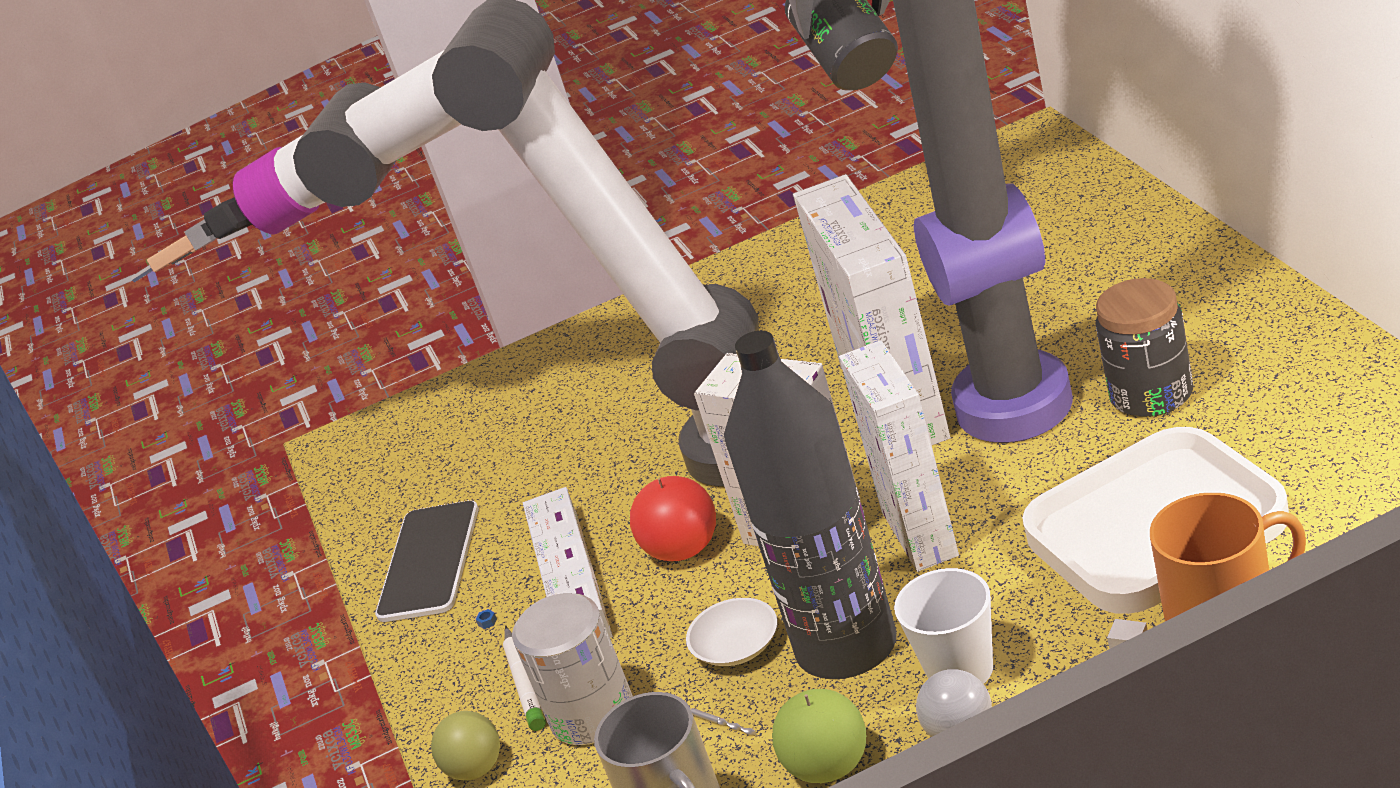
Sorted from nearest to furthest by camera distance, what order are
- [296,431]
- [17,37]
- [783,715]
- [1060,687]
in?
[1060,687] → [783,715] → [296,431] → [17,37]

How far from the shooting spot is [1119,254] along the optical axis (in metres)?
2.024

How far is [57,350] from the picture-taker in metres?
3.906

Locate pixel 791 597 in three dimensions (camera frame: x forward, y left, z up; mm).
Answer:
(1588, -73, -163)

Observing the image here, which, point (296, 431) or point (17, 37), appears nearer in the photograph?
point (296, 431)

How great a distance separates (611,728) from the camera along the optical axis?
1.508 metres

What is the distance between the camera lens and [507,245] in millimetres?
3150

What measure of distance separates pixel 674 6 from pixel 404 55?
1.620 m

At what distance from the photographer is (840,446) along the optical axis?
1.532m

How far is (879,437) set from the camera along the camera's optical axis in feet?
5.367

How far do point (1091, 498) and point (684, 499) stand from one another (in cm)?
35.7

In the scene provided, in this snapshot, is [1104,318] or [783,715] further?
[1104,318]

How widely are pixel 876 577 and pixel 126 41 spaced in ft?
11.114

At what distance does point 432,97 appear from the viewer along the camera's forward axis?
172.9 cm

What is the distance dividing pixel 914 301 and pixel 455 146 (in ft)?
4.691

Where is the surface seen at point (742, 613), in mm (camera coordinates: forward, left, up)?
(1711, -37, -189)

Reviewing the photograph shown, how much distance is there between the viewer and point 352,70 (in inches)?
184.06
